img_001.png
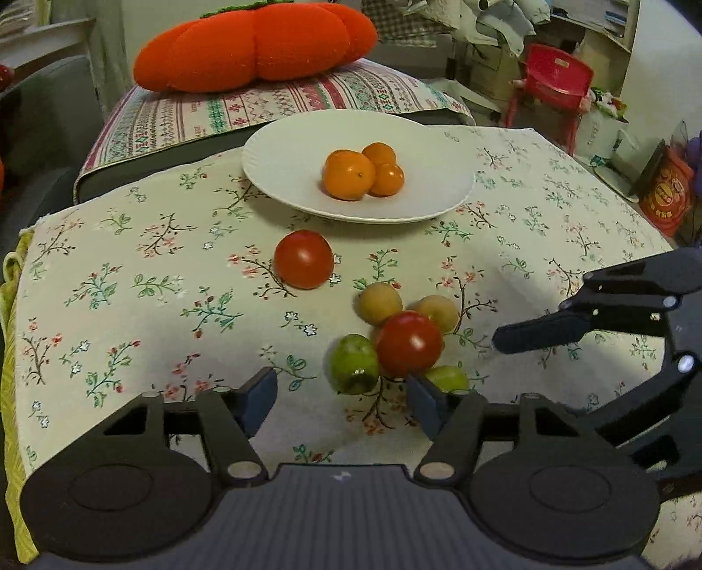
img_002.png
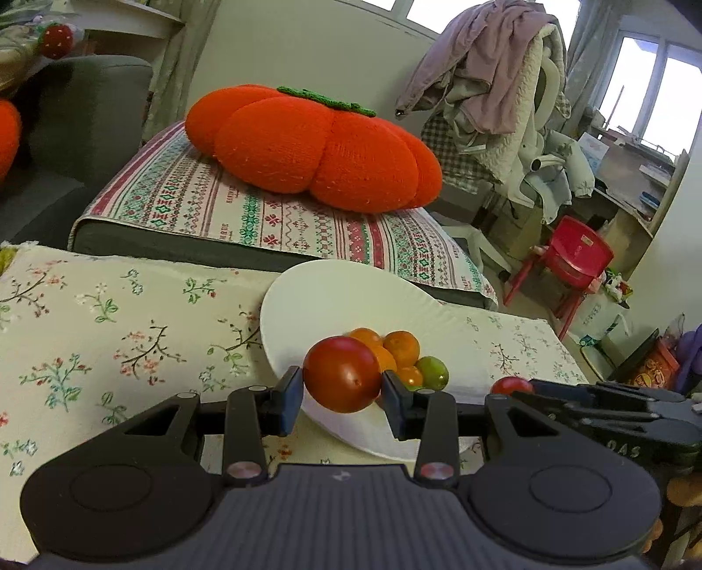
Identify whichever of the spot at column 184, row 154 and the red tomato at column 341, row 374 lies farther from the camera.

The spot at column 184, row 154.

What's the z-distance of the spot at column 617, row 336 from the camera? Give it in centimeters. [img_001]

20.6 cm.

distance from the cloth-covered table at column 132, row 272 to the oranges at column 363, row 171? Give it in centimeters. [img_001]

20.7 cm.

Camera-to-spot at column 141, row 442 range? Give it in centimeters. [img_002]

6.3 cm.

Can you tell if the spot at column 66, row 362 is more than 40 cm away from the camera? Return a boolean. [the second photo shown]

False

